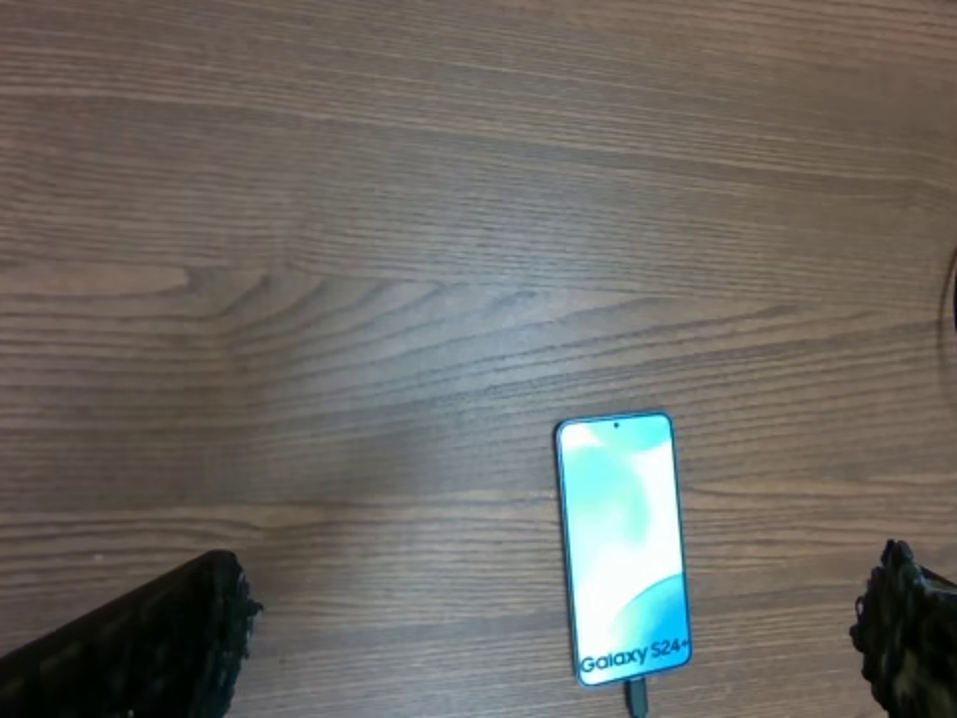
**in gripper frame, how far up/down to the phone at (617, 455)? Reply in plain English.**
The TCP, moving up or down in gripper coordinates to center on the phone at (617, 455), needs to go 15.4 centimetres down.

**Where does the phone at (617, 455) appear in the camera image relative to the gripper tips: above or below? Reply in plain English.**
In the camera image, the phone at (617, 455) is above the gripper tips.

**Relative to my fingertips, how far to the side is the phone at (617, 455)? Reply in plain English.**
Compared with the fingertips, the phone sits off to the side by 3.1 centimetres to the right.

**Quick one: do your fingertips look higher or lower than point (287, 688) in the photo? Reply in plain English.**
In the photo, the fingertips appear higher than point (287, 688).

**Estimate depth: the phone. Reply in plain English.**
The scene depth at the phone is 39.6 centimetres.

